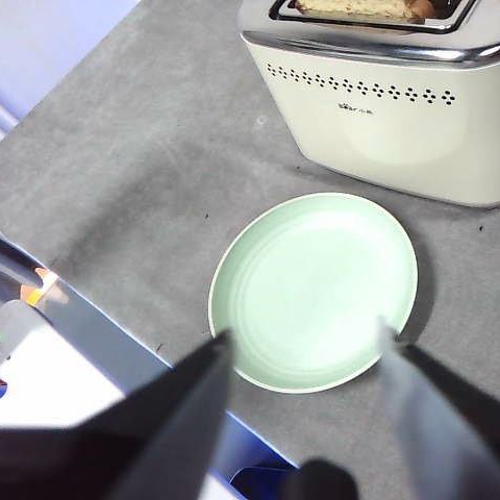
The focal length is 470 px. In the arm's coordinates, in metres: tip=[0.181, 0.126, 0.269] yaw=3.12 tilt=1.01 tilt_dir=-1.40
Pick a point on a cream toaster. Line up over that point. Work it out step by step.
Cream toaster: pixel (440, 106)
Going straight down, the gripper lands at: (409, 483)
Error right in the image ≈ 0.062 m
Error up in the image ≈ 0.215 m
Image right, in the arm's axes = (cos(yaw), sin(yaw)) = (cos(3.12), sin(3.12)) = (-1.000, 0.022)
Image up, in the arm's axes = (-sin(yaw), cos(yaw)) = (-0.022, -1.000)
Move = error right × image right + error up × image up = 0.062 × (-1.000, 0.022) + 0.215 × (-0.022, -1.000) = (-0.067, -0.214) m
Target = tip + move = (0.181, 0.126) + (-0.067, -0.214) = (0.114, -0.088) m
Distance to move = √((-0.067)² + (-0.214)²) = 0.224 m
Lined up to begin with (within 0.02 m)? 0.224 ≥ 0.02, so no
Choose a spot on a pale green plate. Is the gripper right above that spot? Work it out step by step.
Pale green plate: pixel (305, 281)
Going straight down, the gripper lands at: (409, 483)
Error right in the image ≈ -0.077 m
Error up in the image ≈ 0.176 m
Image right, in the arm's axes = (cos(yaw), sin(yaw)) = (cos(3.12), sin(3.12)) = (-1.000, 0.022)
Image up, in the arm's axes = (-sin(yaw), cos(yaw)) = (-0.022, -1.000)
Move = error right × image right + error up × image up = -0.077 × (-1.000, 0.022) + 0.176 × (-0.022, -1.000) = (0.073, -0.178) m
Target = tip + move = (0.181, 0.126) + (0.073, -0.178) = (0.254, -0.052) m
Distance to move = √(0.073² + (-0.178)²) = 0.192 m
Lined up (within 0.02 m)? 0.192 ≥ 0.02, so no
